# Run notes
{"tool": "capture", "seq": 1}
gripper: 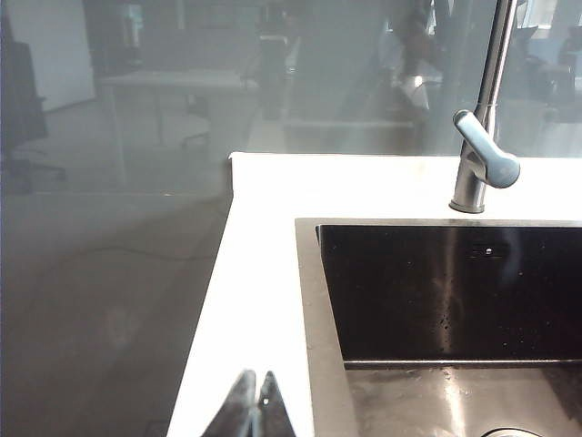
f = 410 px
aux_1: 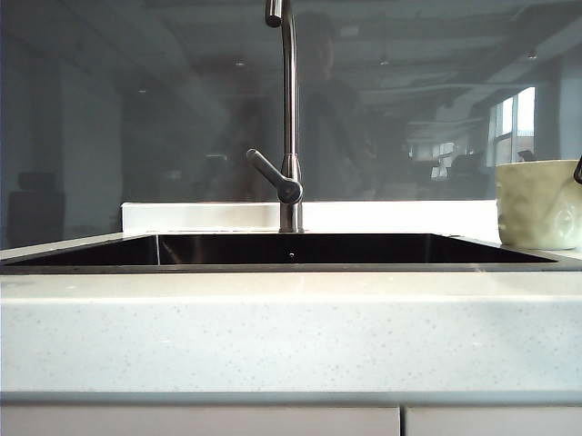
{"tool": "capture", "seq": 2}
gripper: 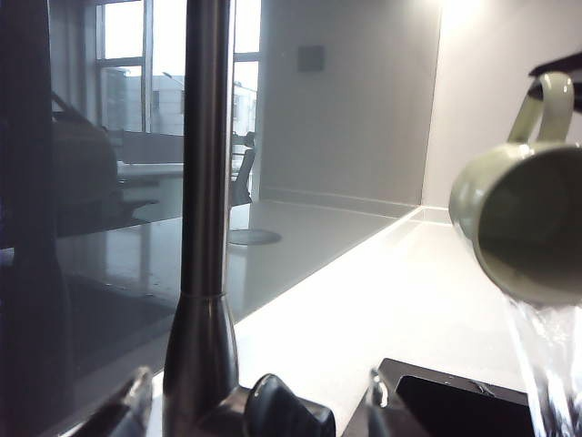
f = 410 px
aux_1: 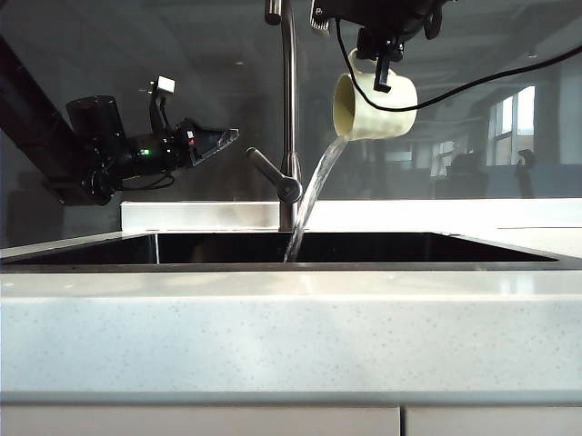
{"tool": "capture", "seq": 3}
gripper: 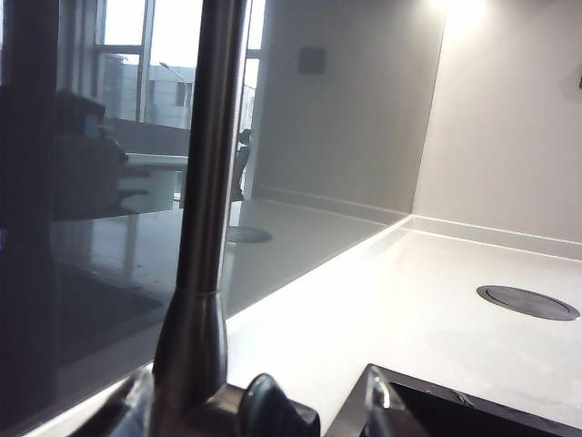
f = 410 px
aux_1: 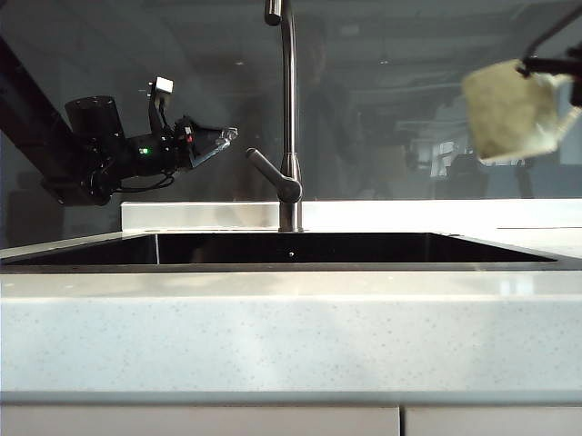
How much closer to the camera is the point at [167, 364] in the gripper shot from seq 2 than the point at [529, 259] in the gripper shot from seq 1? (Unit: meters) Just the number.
0.313
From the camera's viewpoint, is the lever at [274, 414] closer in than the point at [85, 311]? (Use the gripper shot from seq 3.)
Yes.
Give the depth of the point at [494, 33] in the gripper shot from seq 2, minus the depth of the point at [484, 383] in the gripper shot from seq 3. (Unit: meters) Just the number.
0.737
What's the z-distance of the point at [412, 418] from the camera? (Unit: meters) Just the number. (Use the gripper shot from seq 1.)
0.493
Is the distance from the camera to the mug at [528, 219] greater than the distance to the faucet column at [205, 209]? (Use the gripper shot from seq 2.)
Yes.
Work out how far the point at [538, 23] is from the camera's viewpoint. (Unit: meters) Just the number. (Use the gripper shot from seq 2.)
1.127
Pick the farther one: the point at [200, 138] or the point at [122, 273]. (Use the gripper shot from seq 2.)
point at [122, 273]
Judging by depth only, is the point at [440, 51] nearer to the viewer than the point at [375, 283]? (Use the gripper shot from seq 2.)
No.
